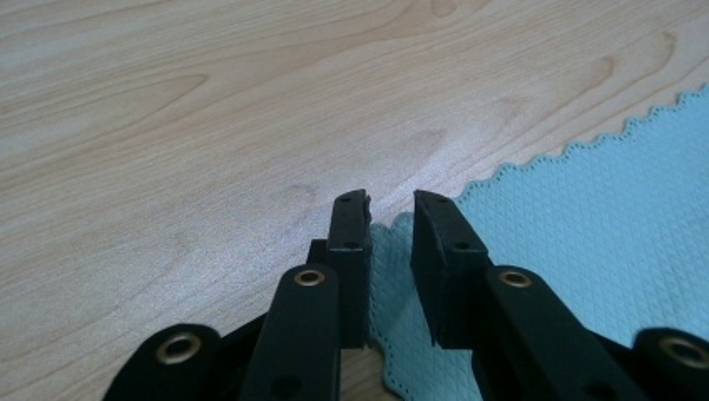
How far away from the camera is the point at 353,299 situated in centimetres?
7.4

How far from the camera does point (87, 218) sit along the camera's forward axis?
0.11m

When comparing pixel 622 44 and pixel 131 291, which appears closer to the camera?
pixel 131 291

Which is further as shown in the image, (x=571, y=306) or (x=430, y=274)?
(x=571, y=306)

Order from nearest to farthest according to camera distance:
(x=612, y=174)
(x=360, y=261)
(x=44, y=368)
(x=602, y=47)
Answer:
(x=360, y=261), (x=44, y=368), (x=612, y=174), (x=602, y=47)

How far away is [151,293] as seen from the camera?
0.345 feet

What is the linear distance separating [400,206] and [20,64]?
0.513 feet

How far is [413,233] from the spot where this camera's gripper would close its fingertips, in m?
0.02

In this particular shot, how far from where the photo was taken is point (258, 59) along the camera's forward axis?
0.14m

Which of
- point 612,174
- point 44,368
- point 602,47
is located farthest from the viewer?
point 602,47

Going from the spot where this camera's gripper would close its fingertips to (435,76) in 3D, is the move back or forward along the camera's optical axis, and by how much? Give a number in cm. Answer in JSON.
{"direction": "forward", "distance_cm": 2.9}

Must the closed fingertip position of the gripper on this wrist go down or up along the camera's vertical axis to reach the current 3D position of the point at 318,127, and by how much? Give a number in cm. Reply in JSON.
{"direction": "up", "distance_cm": 3.4}

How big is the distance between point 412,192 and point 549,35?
99 mm

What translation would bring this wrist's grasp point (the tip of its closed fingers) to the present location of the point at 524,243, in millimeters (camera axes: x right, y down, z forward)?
(44, 6, 1)

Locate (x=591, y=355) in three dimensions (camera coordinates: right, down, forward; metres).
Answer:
(0.033, 0.021, 0.050)

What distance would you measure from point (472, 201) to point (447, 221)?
0.04 metres

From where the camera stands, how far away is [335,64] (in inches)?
5.66

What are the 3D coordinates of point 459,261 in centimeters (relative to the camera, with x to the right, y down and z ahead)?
(2.0, 1.2, 7.1)

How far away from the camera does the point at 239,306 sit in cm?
10.4

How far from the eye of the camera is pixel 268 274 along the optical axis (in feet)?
0.35

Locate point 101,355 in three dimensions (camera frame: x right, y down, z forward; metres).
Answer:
(-0.069, 0.042, 0.098)

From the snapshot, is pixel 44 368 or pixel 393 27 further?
pixel 393 27

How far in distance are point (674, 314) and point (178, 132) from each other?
0.17m

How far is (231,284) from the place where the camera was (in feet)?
0.35

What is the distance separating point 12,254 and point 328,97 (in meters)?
0.11

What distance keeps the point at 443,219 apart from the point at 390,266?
0.02m

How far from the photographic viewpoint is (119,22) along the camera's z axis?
0.15 meters
